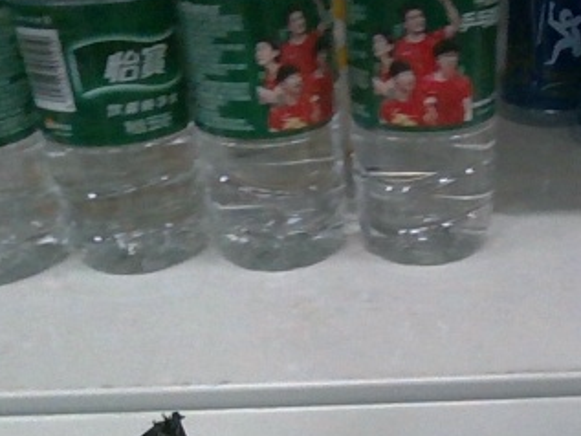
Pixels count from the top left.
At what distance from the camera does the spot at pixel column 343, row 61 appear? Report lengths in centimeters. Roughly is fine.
32 cm.
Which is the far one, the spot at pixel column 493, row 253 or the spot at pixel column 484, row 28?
The spot at pixel column 493, row 253.
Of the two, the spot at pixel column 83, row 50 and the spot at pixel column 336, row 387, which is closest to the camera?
The spot at pixel column 336, row 387.
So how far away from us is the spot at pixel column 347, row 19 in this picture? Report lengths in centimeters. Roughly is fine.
30 cm.
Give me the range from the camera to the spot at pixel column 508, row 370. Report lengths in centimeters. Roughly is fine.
25 cm.
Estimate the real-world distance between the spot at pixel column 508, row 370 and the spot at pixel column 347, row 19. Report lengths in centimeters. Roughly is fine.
15 cm.
